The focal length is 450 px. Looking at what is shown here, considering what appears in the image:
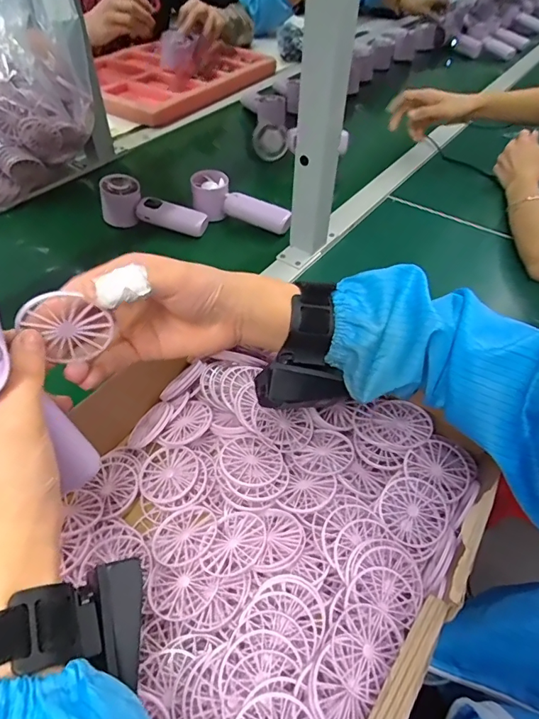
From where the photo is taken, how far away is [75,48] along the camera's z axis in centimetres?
62.3

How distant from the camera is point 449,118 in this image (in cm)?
77.8

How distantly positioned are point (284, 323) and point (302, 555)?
0.550 ft

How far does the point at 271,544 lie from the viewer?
325 millimetres

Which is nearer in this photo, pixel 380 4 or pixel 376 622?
pixel 376 622

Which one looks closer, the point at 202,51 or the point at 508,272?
the point at 508,272

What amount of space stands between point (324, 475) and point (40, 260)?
63.3cm

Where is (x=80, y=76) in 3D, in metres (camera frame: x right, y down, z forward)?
(-0.270, -0.403, 0.648)

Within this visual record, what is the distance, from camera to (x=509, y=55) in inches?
51.44

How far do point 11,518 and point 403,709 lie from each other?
226mm

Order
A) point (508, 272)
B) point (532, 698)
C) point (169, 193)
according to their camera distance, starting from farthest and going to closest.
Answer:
point (169, 193), point (508, 272), point (532, 698)

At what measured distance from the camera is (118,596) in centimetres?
25.5

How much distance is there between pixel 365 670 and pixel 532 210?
0.604 m

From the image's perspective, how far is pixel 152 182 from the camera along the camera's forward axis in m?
1.264

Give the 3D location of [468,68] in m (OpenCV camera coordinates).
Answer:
(0.575, -0.841, 1.311)

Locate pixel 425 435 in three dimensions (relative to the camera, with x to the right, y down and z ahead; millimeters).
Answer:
(130, 64, 378)

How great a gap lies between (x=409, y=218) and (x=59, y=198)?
572mm

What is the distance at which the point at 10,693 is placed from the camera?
0.187 m

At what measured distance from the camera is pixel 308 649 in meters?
0.285

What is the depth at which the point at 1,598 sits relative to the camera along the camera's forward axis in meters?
0.210

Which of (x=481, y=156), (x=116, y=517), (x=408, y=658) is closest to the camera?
(x=408, y=658)

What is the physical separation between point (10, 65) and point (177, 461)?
0.565m

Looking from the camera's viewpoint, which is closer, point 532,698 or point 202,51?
point 532,698
